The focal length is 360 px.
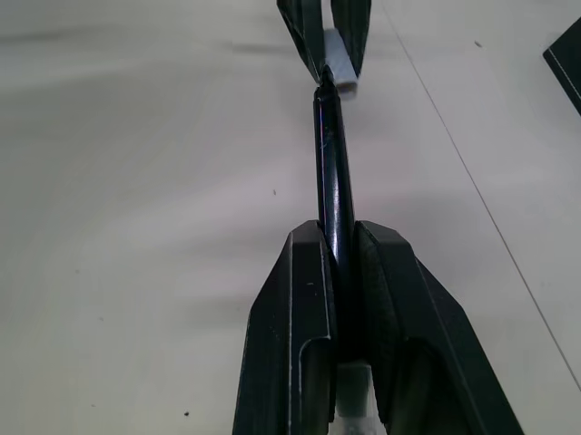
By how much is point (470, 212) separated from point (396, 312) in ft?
0.703

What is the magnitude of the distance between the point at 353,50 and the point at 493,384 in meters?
0.110

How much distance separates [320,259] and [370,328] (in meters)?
0.017

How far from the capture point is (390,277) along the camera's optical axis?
0.217ft

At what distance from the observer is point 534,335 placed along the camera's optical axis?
8.28 inches

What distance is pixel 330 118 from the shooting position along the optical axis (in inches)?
4.26

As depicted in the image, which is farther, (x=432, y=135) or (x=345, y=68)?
(x=432, y=135)

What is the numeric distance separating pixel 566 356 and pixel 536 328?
0.022m

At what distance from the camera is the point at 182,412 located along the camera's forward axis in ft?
0.522

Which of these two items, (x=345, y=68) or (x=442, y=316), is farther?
(x=345, y=68)

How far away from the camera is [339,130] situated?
107 mm

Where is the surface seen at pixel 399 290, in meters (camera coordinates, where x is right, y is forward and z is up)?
(0.020, 0.064, -0.013)

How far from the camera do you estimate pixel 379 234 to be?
0.263 feet

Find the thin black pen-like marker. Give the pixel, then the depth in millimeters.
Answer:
[332,171], 99 millimeters

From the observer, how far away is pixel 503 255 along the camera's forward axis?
23.5cm

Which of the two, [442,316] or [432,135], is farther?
[432,135]

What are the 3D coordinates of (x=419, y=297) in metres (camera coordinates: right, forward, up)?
(0.024, 0.063, -0.014)

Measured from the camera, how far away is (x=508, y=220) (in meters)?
0.251
